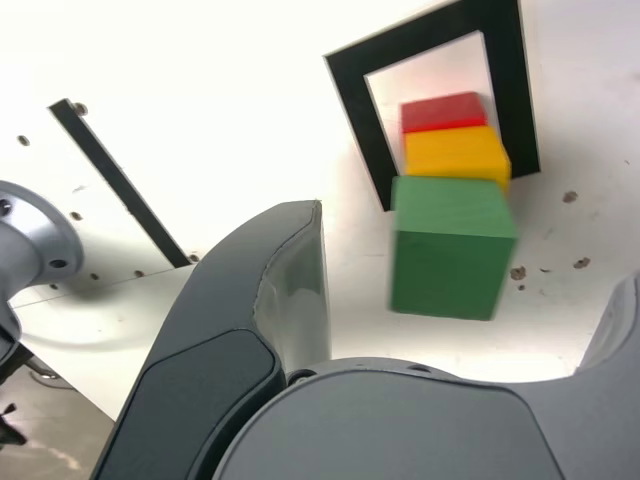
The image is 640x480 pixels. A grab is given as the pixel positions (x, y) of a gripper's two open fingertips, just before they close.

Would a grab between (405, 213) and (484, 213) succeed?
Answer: No

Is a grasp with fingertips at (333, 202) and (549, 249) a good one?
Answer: Yes

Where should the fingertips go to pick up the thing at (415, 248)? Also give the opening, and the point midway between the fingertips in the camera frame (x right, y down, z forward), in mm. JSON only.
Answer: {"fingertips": [[365, 218], [525, 222]], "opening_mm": 62, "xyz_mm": [51, -8, 158]}

